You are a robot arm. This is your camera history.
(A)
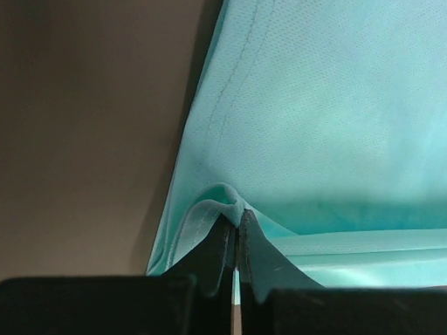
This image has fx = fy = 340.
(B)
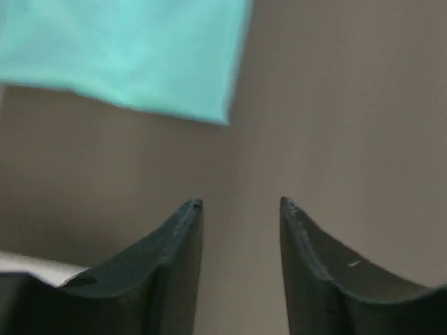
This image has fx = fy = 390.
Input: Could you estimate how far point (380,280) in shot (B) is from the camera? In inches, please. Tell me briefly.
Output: Roughly 2.8 inches from the viewpoint.
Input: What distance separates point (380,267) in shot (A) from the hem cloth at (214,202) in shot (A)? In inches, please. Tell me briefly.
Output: Somewhere around 5.2 inches.
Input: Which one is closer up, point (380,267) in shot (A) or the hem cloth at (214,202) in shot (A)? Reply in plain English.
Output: The hem cloth at (214,202) in shot (A), by the look of it.
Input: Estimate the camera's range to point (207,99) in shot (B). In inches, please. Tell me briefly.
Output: About 14.7 inches.
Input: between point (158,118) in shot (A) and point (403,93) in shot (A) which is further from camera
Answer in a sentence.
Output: The farther one is point (403,93) in shot (A).
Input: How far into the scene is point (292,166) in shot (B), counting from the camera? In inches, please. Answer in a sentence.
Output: The camera is 15.6 inches from point (292,166) in shot (B).
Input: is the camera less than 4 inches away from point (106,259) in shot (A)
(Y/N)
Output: N
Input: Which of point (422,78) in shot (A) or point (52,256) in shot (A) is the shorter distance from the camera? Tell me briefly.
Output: Going with point (52,256) in shot (A).
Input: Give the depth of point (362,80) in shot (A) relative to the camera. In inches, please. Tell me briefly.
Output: Estimated at 6.3 inches.
